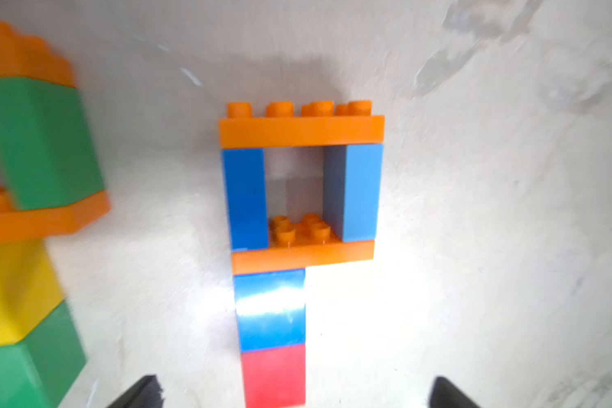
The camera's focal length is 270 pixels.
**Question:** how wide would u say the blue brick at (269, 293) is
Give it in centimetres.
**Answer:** approx. 3.1 cm

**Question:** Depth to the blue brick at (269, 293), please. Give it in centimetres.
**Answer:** approx. 12.0 cm

